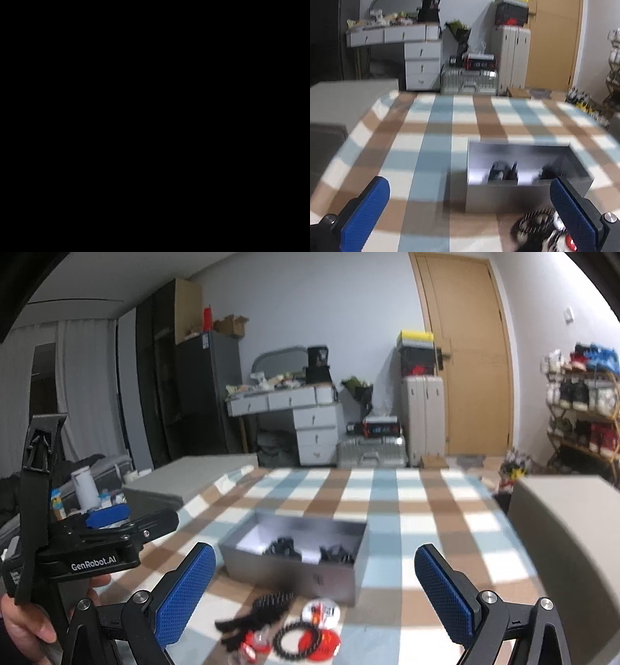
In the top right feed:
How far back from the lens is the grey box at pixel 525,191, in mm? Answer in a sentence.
The z-distance from the camera to the grey box at pixel 525,191 is 219 millimeters.
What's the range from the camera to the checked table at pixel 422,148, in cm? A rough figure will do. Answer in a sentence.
Relative to the camera, the checked table at pixel 422,148 sits at a depth of 38 centimeters.
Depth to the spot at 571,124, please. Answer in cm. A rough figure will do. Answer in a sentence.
Along the camera's viewing axis, the spot at 571,124 is 51 centimeters out.
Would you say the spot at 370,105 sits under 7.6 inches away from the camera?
No.
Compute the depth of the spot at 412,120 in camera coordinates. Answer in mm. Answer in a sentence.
From the lens, the spot at 412,120 is about 485 millimeters away.
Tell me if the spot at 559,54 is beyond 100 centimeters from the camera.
Yes.
